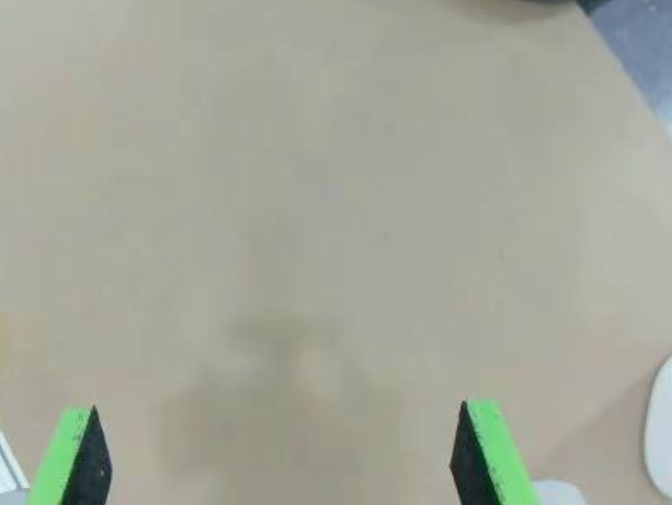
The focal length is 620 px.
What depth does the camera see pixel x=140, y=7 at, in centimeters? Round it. Depth: 47 cm.
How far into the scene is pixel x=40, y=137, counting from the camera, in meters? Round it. 0.44 m.
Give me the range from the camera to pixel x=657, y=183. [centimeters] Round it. It's about 49 cm away.
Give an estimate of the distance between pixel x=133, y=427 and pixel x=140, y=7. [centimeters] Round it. 33 cm or so.
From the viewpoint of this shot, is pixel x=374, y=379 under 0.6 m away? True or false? true
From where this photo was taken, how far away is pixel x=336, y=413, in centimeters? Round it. About 42 cm from the camera.
